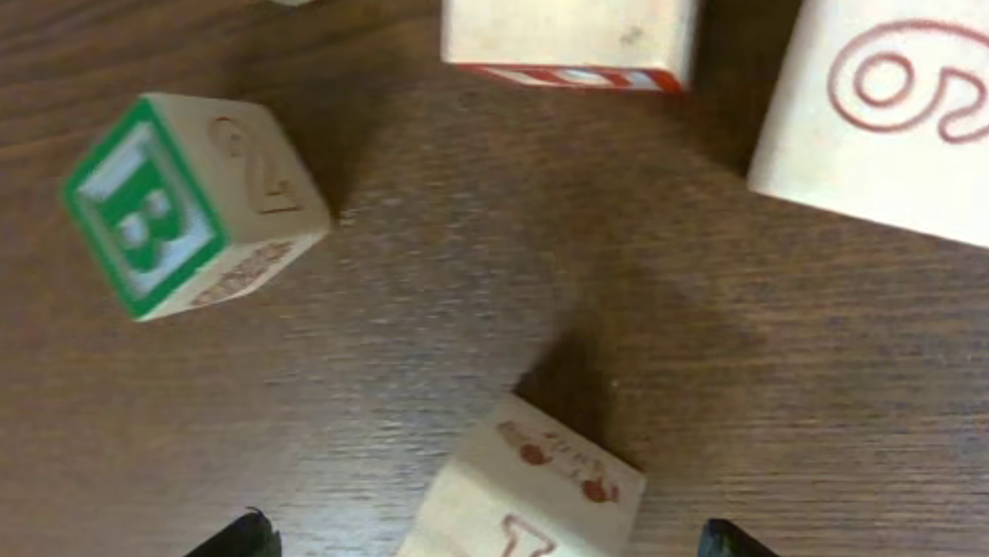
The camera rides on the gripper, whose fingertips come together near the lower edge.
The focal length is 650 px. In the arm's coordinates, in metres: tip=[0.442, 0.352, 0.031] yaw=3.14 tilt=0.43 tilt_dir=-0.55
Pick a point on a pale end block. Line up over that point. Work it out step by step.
Pale end block: pixel (521, 527)
Spot straight below the gripper: (499, 525)
Error right in the image ~ 0.004 m
Error up in the image ~ 0.000 m
Image right, in the arm's axes = (cos(yaw), sin(yaw)) = (cos(3.14), sin(3.14)) = (-1.000, 0.002)
Image up, in the arm's axes = (-sin(yaw), cos(yaw)) = (-0.002, -1.000)
Move = error right * image right + error up * image up = 0.004 * (-1.000, 0.002) + 0.000 * (-0.002, -1.000) = (-0.004, 0.000) m
Target = tip + move = (0.442, 0.352) + (-0.004, 0.000) = (0.438, 0.352) m
Length of the move = sqrt((-0.004)**2 + 0.000**2) = 0.004 m
Already lined up (within 0.02 m)? 0.004 < 0.02, so yes
